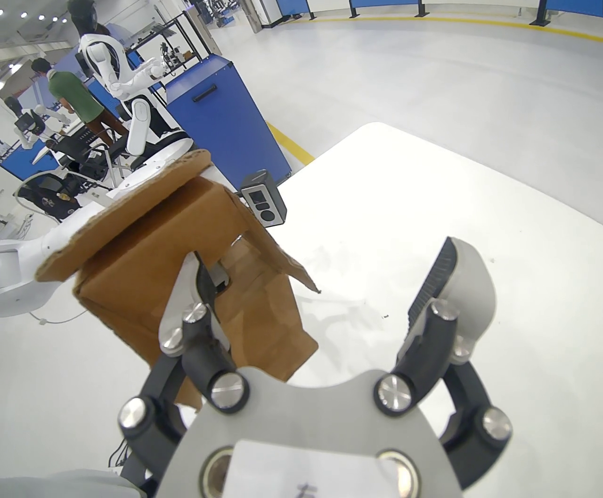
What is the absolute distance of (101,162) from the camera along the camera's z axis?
9.322 ft

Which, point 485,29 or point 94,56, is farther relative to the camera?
point 485,29

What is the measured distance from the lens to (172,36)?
3.392m

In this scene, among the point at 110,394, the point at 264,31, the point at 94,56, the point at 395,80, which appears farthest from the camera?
the point at 264,31

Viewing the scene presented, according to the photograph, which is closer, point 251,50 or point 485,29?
point 485,29

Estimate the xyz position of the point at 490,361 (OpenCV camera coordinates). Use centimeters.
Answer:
(26.1, 18.3, 31.1)

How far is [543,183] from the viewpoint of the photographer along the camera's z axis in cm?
109.3

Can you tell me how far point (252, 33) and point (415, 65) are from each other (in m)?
5.533

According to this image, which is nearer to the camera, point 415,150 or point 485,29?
point 415,150

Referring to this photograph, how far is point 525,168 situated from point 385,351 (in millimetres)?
1422

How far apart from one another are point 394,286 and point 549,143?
5.092 feet

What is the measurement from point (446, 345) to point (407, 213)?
18.59 inches

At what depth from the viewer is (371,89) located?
2.176m

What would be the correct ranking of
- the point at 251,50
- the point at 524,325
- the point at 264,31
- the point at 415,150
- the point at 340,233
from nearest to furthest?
the point at 524,325, the point at 340,233, the point at 415,150, the point at 251,50, the point at 264,31

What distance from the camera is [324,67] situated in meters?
2.879

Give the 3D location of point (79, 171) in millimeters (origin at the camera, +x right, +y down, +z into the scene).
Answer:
(-3100, -844, 2794)

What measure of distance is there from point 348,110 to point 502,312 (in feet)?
7.240

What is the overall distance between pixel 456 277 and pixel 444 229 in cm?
42.6

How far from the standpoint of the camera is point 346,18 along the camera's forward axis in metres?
3.782

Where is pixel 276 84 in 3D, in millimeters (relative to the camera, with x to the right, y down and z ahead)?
(-446, -2110, 3124)

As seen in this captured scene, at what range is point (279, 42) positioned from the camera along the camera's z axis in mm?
4371

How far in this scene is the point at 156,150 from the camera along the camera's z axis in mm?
2129

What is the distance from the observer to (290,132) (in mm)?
2288
